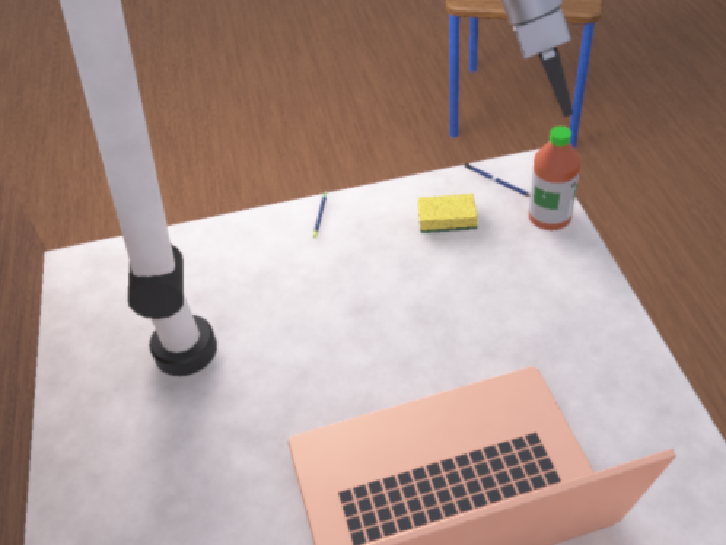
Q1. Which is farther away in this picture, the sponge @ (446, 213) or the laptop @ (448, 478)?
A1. The sponge.

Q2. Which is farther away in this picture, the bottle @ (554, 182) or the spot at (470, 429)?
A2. The bottle @ (554, 182).

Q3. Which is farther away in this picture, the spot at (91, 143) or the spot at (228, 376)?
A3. The spot at (91, 143).

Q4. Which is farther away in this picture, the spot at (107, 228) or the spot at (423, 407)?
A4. The spot at (107, 228).

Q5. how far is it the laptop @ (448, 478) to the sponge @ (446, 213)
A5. About 46.2 centimeters.

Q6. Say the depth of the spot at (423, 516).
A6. About 92.8 centimeters.

